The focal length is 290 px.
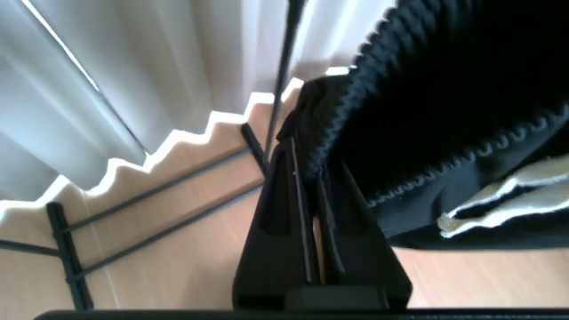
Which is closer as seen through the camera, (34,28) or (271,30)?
(34,28)

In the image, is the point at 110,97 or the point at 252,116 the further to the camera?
the point at 252,116

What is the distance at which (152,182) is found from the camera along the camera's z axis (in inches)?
45.11

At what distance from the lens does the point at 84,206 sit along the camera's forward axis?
1081mm

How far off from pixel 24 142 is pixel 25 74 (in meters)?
0.214

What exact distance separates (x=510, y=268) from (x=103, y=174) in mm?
1629

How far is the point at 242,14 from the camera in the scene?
0.799 m

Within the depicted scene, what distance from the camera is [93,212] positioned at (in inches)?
42.32

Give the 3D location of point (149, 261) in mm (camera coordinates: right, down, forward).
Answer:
(-459, 358, 1026)

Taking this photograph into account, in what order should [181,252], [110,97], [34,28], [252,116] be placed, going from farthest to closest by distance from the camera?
[252,116], [181,252], [110,97], [34,28]

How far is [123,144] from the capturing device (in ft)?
3.333

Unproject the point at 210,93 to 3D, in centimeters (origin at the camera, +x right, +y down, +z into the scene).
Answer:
(-26.9, -25.5, 112.3)

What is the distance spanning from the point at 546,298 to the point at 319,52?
1.271 metres

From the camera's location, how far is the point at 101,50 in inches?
28.24

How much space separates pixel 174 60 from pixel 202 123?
378mm

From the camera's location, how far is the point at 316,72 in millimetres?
1279

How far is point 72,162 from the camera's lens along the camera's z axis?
95.6 cm

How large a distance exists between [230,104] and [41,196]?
767mm

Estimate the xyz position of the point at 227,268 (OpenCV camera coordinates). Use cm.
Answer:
(-19.0, 38.5, 104.1)

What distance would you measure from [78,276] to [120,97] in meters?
0.621

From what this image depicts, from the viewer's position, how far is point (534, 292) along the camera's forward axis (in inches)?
43.22

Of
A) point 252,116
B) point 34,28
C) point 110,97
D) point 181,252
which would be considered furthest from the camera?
point 252,116

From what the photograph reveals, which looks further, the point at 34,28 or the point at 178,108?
the point at 178,108
